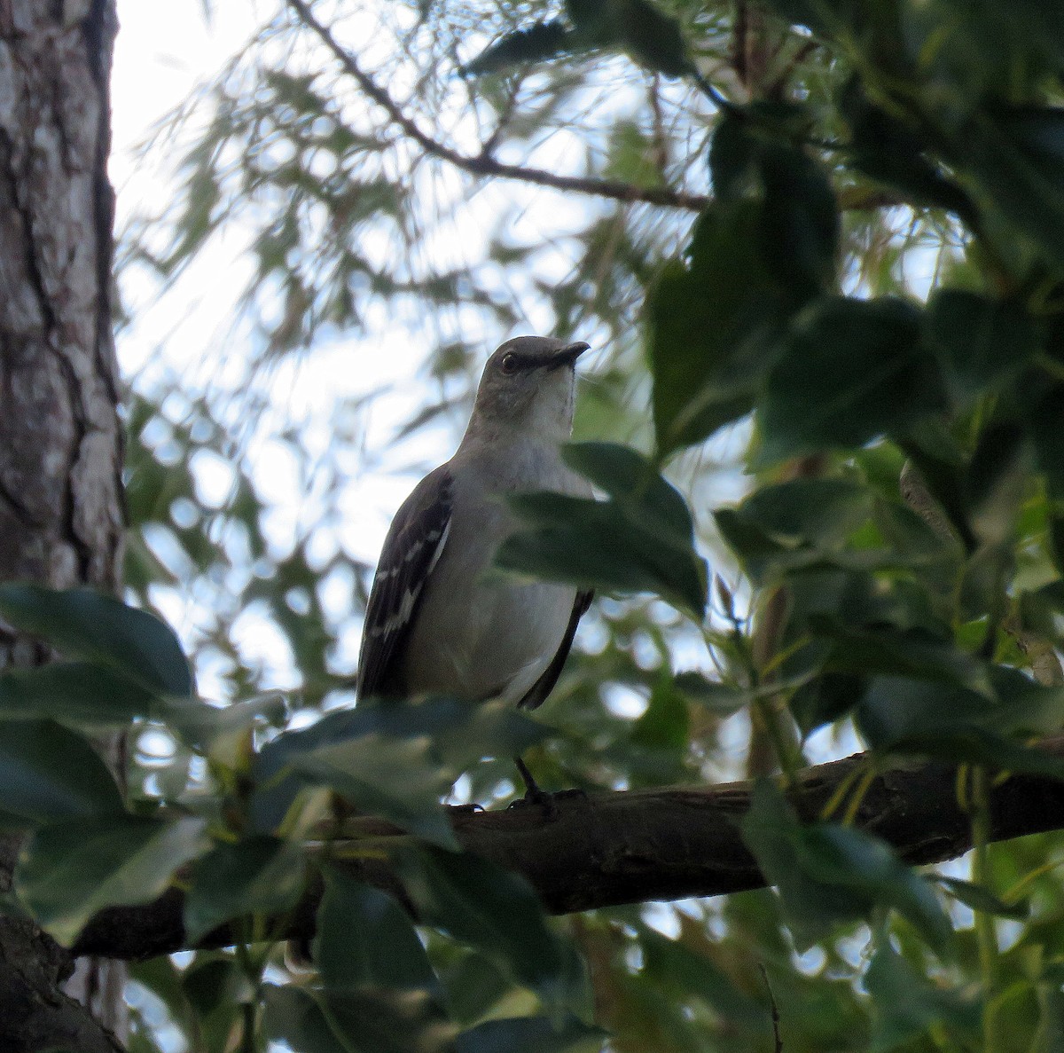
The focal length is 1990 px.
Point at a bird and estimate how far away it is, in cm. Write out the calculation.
Pixel: (464, 541)
Edge pixels: (442, 695), (537, 336)
Span in the image = √((537 - 442)² + (695 - 336)²) = 371 px
Actual span ≈ 12.5 cm
Depth = focal length × actual span / span in the image = 1990 × 12.5 / 371 = 67.0 cm
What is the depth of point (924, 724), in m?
0.344
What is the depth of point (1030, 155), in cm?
31.5
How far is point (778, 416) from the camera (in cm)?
32.2
